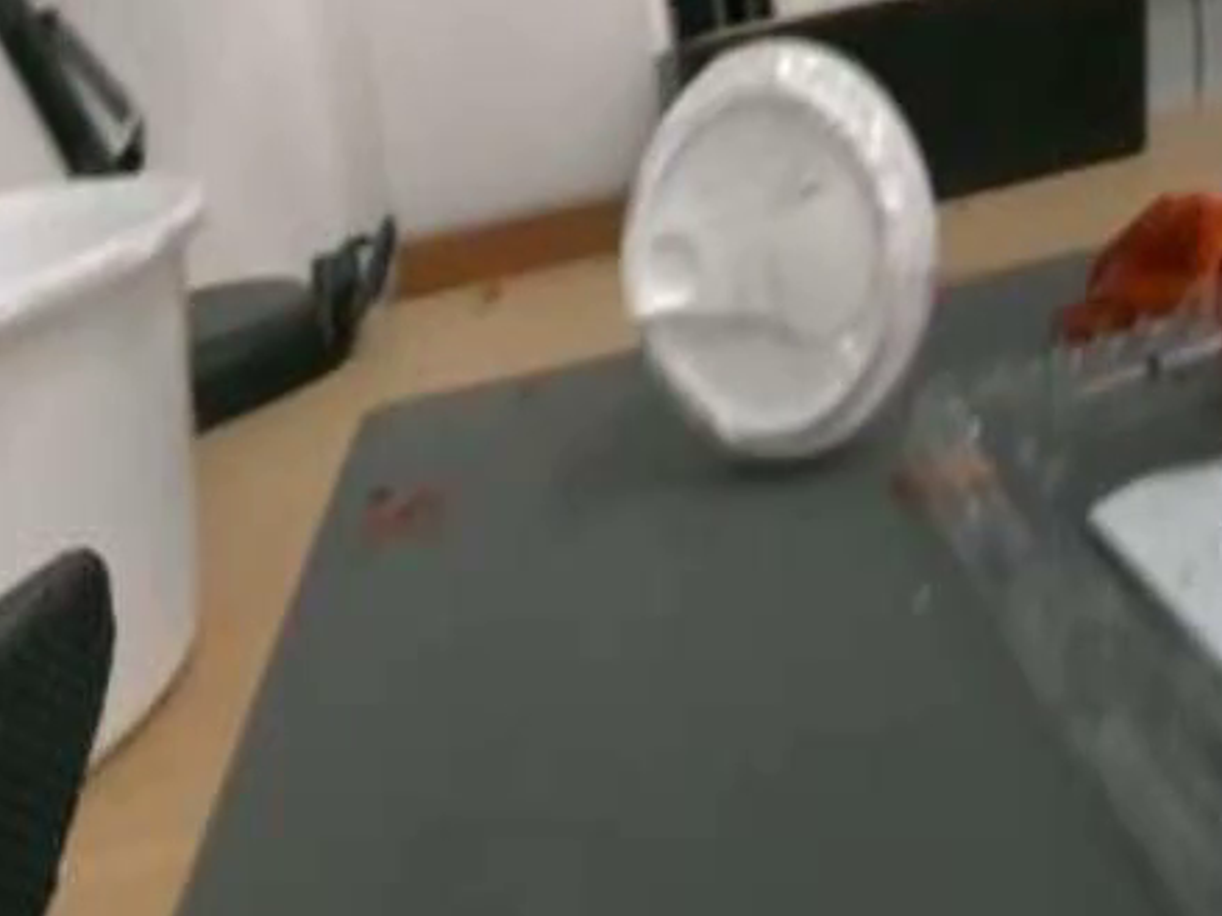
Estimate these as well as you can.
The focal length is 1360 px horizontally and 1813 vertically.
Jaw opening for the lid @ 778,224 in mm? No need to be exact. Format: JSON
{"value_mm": 86}
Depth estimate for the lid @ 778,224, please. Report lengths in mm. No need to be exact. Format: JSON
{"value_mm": 379}
